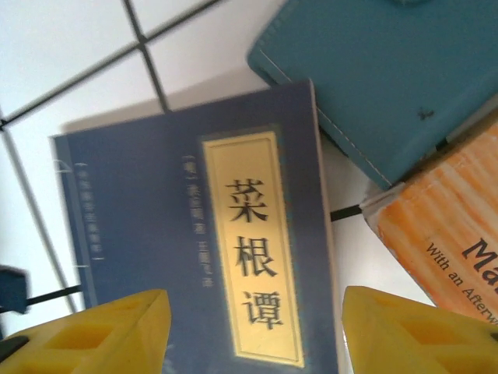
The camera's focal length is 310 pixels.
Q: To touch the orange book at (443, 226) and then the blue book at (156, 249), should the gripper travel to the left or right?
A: left
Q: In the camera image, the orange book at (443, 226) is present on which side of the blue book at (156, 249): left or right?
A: right
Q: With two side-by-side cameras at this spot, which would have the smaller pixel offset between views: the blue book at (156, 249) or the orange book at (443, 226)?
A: the blue book
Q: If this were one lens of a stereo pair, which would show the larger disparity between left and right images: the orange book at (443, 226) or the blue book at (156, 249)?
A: the orange book
